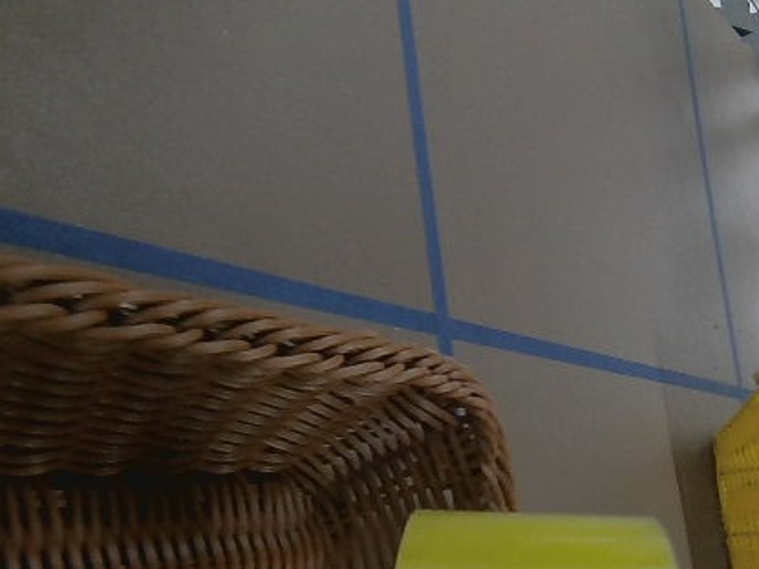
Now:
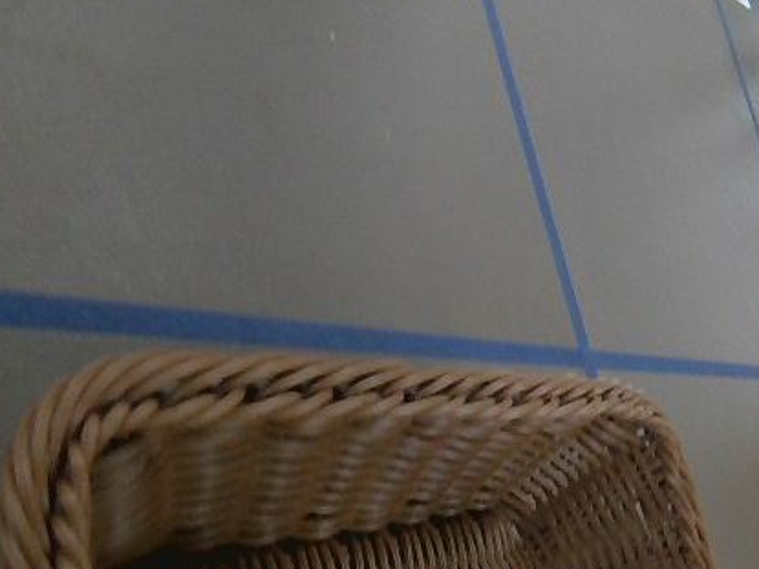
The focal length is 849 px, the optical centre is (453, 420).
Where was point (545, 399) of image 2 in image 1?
[327, 354]
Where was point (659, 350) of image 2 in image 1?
[537, 332]
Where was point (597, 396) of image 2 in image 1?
[400, 361]
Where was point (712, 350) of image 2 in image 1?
[600, 342]
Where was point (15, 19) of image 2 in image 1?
out of view
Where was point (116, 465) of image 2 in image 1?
out of view
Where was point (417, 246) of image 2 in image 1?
[248, 168]
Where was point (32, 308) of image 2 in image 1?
out of view
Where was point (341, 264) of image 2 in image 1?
[138, 170]
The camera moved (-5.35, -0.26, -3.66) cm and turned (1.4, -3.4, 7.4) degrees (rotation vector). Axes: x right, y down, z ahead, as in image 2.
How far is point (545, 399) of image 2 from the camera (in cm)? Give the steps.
In image 1: (327, 354)
Lens distortion: small
Corrected for the turn = (327, 354) rotated by (-1.4, 3.4, -7.4) degrees = (372, 389)
Parallax in x = 372 − 545 = -173 px
Pixels from centre = 372 − 453 = -81 px
Depth = (focal length × move right − pixels from centre × move ahead) ÷ parallax = (849 × (-5.35) − (-81) × (-3.66)) ÷ (-173) = (-4542.15 − 296.46) ÷ (-173) = -4838.61 ÷ (-173) = 28.0 cm
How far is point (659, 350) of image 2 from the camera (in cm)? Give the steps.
In image 1: (537, 332)
Lens distortion: small
Corrected for the turn = (537, 332) rotated by (-1.4, 3.4, -7.4) degrees = (577, 339)
Parallax in x = 577 − 659 = -82 px
Pixels from centre = 577 − 453 = 124 px
Depth = (focal length × move right − pixels from centre × move ahead) ÷ parallax = (849 × (-5.35) − 124 × (-3.66)) ÷ (-82) = (-4542.15 − (-453.84)) ÷ (-82) = -4088.31 ÷ (-82) = 49.9 cm
